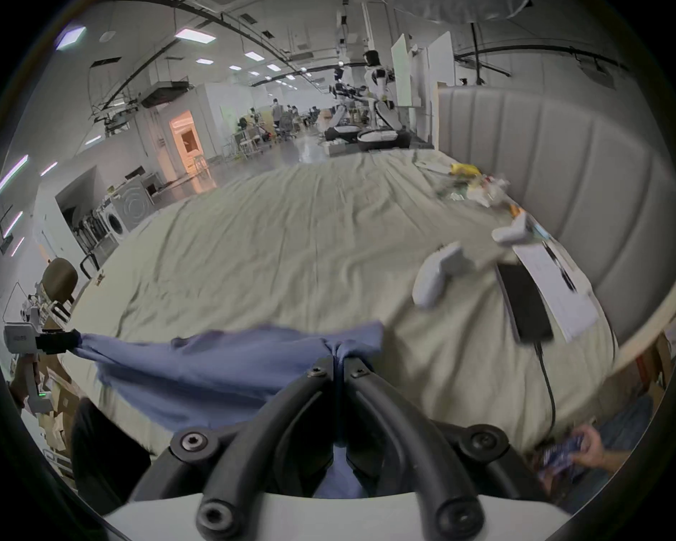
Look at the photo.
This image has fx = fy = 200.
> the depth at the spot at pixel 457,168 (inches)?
About 23 inches.
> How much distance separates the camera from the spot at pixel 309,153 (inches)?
About 136 inches.
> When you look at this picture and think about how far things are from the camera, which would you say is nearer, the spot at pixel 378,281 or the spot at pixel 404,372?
The spot at pixel 404,372.
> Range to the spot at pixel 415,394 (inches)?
About 8 inches.
